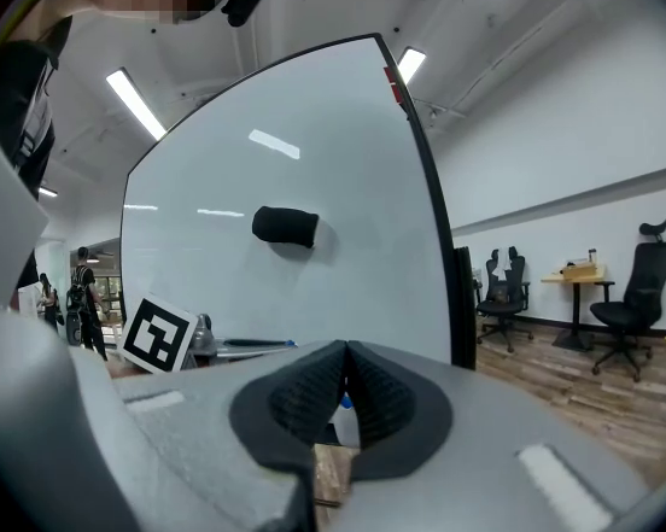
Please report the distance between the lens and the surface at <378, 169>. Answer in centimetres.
approx. 27.7 centimetres

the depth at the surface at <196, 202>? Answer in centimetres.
approx. 38.5 centimetres

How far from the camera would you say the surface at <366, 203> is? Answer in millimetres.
approx. 285 millimetres

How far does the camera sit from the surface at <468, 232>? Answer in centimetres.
approx. 236.0 centimetres

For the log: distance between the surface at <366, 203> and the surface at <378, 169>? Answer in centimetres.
approx. 6.4 centimetres

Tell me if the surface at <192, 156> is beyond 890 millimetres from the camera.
no

